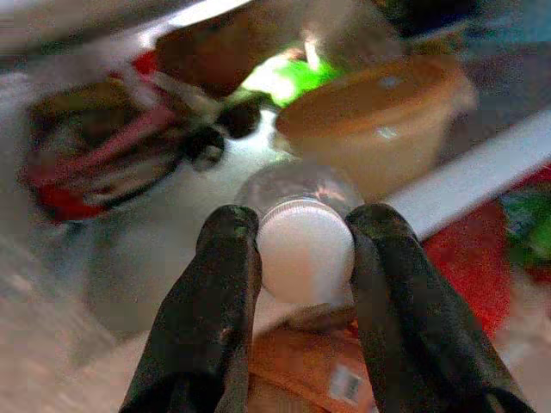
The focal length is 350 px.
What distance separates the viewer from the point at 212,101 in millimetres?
380

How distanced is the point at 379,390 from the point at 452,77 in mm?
190

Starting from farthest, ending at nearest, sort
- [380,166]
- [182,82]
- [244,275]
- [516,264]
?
1. [182,82]
2. [516,264]
3. [380,166]
4. [244,275]

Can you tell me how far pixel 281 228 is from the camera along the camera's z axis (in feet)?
0.286

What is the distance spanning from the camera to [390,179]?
0.223 m

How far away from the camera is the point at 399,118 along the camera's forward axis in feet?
0.642

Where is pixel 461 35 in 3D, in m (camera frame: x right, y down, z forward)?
(0.230, -0.215, 0.440)

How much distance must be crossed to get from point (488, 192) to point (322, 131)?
10.5 cm

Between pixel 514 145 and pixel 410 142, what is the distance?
0.241 feet

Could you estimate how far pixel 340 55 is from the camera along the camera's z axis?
41.0cm

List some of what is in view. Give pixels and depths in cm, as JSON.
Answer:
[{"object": "bottle", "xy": [302, 246], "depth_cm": 8.8}]

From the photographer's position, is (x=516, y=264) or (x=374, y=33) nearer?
(x=516, y=264)

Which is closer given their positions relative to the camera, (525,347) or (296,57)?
(525,347)

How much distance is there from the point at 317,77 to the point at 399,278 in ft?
1.336

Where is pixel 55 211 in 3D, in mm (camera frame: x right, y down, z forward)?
(-217, 5, 340)

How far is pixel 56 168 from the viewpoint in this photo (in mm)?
338

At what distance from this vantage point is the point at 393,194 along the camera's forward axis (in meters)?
0.217

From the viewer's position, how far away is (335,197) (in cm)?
10.5
